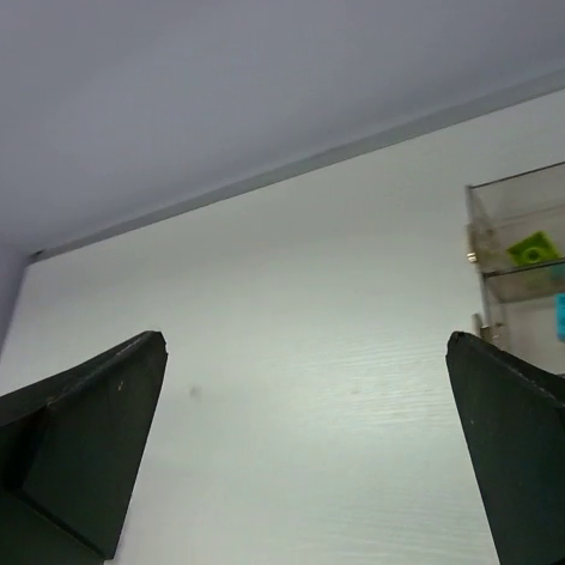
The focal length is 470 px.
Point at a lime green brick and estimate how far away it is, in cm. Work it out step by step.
Location: (538, 248)
Endpoints: (515, 263), (551, 242)
Apparent span = √((551 − 515)² + (263 − 242)²) = 42 px
Physical span ≈ 3.1 cm
Depth = focal length × physical span ÷ apparent span = 470 × 3.1 ÷ 42 = 34.7 cm
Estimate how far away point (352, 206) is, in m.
0.517
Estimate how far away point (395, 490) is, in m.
0.382
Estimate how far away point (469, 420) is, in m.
0.128
